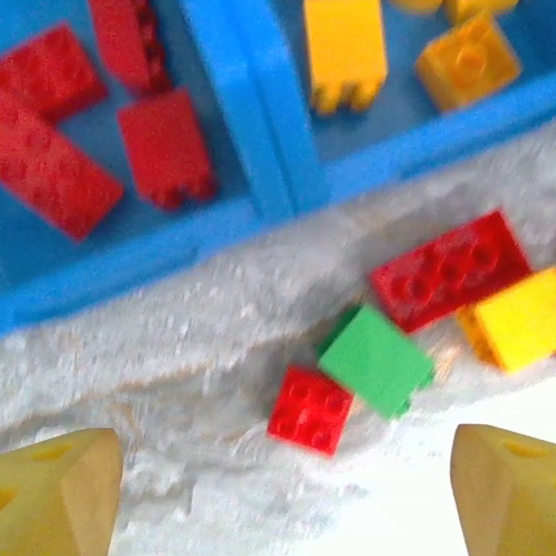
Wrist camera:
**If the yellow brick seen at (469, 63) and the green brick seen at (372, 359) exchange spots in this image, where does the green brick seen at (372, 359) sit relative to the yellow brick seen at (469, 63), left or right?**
right

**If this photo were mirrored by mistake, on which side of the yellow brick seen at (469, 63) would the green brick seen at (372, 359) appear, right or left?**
right

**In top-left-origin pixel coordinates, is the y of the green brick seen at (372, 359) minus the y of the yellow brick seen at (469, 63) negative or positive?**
positive

